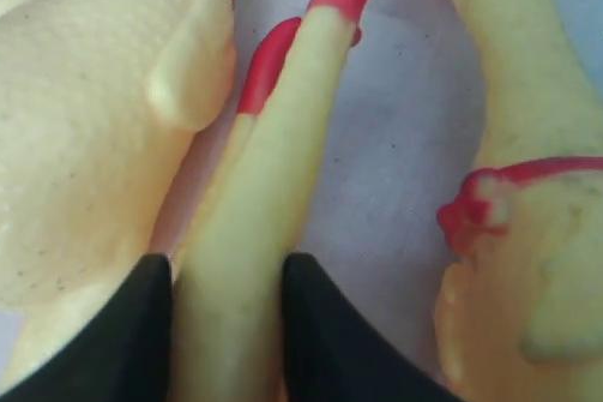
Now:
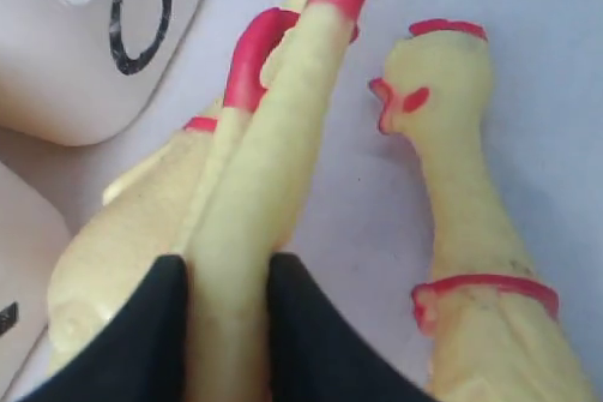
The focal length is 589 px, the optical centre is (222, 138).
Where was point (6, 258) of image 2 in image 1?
out of view
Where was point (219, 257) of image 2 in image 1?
moved
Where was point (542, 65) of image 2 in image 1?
out of view
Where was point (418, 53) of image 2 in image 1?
out of view
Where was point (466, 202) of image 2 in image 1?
[543, 58]
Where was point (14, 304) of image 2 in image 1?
out of view
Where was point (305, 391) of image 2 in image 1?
on the gripper
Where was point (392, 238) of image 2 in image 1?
[398, 123]
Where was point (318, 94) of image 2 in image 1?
moved
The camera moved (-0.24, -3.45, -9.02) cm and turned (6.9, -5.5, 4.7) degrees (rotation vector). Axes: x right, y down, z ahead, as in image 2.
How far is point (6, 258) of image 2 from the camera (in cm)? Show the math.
Same point in image 1: out of view, so can't triangulate
Depth ≈ 26.7 cm
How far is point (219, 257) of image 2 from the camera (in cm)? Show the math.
Same point in image 1: it moved, so can't triangulate
Depth ≈ 10.3 cm
